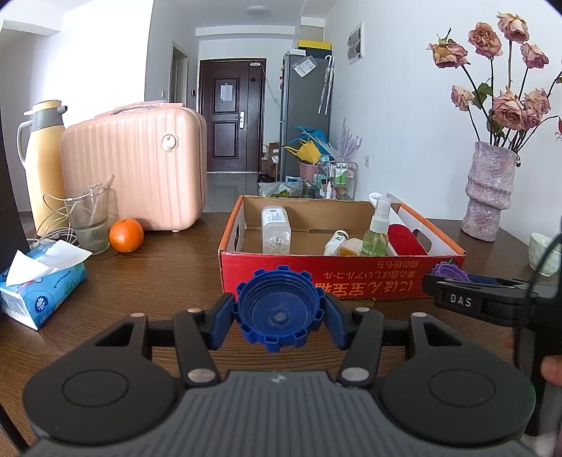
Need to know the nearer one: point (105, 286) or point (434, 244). point (105, 286)
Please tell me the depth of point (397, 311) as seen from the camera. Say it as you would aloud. thirty centimetres
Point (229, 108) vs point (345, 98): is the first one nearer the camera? nope
